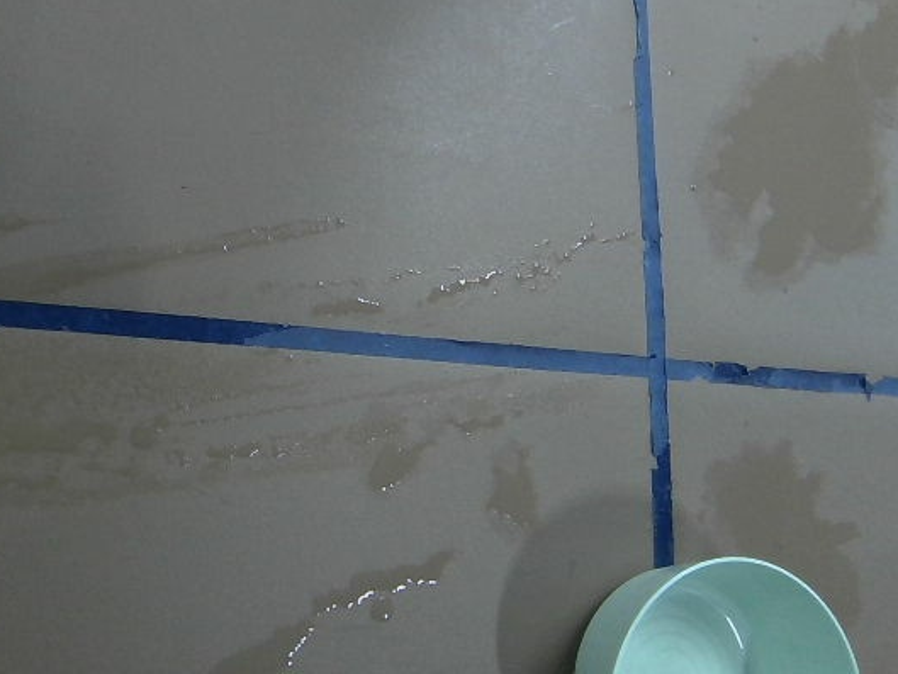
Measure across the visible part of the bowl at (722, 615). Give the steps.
Physical size ≈ 9.6 cm
Opposite edges: (594, 615), (832, 615)
Size in the image = 832 - 594 = 238 px
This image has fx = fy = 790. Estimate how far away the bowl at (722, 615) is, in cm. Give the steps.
Depth = focal length · physical size / size in the image = 790 · 9.6 / 238 = 31.9 cm
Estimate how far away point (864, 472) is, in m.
0.393
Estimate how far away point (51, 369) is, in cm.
30.0
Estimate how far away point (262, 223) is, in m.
0.334
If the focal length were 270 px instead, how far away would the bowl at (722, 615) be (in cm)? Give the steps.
Depth = focal length · physical size / size in the image = 270 · 9.6 / 238 = 10.9 cm
